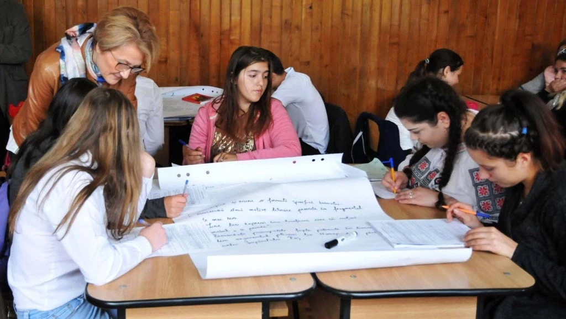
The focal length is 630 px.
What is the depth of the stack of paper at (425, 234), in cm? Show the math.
Edges: (374, 229), (469, 229)
Real size across the line of sight ≈ 28.0 cm
Apparent size = 469 - 374 = 95 px
Distance from the camera = focal length × real size / apparent size = 630 × 28.0 / 95 = 185.7 cm
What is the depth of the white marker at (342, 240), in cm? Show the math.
Edges: (324, 247), (357, 232)
Real size across the line of sight ≈ 9.8 cm
Apparent size = √((357 - 324)² + (247 - 232)²) = 36 px
Distance from the camera = focal length × real size / apparent size = 630 × 9.8 / 36 = 171.5 cm
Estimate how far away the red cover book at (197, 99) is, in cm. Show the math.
Edges: (181, 99), (212, 97)
Real size across the line of sight ≈ 20.5 cm
Apparent size = √((212 - 181)² + (99 - 97)²) = 31 px
Distance from the camera = focal length × real size / apparent size = 630 × 20.5 / 31 = 416.6 cm
